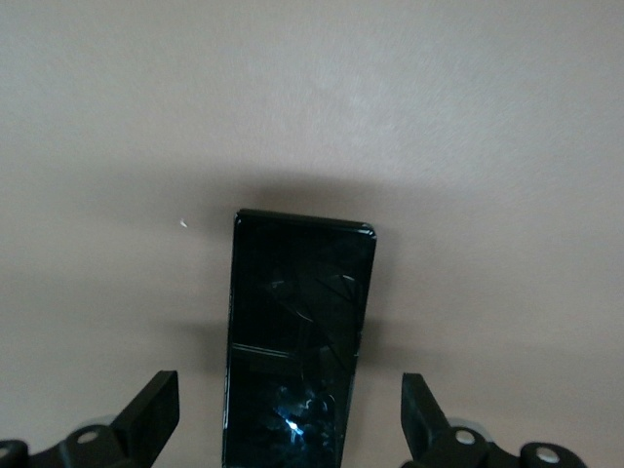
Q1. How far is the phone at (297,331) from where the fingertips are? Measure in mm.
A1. The phone at (297,331) is 27 millimeters away.

